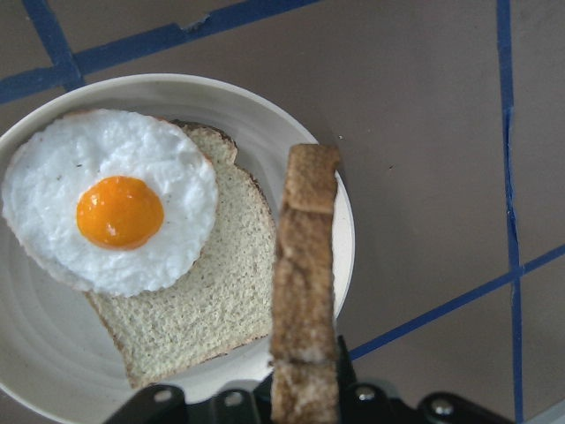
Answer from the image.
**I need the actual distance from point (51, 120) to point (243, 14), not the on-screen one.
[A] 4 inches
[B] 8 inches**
A

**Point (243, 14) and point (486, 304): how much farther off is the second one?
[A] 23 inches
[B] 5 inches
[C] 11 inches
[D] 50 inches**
B

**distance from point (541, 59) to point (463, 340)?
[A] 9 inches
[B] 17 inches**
A

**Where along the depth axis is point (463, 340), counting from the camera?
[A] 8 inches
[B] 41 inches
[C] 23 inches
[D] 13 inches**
D

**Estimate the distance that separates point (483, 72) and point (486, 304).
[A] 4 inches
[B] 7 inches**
B

